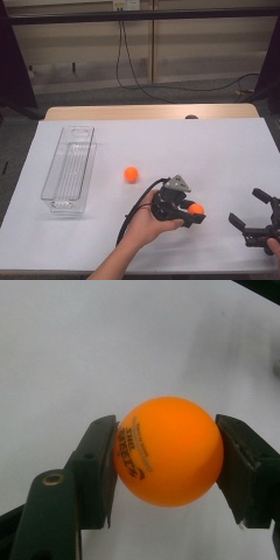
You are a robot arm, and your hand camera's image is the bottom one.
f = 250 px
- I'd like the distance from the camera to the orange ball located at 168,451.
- 6.9cm
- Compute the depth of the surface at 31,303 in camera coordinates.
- 20.1cm
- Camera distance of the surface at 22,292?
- 20.5cm
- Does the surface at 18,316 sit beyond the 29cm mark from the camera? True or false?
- false
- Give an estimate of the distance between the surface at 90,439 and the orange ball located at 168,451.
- 2.5cm
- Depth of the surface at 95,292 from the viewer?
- 23.2cm
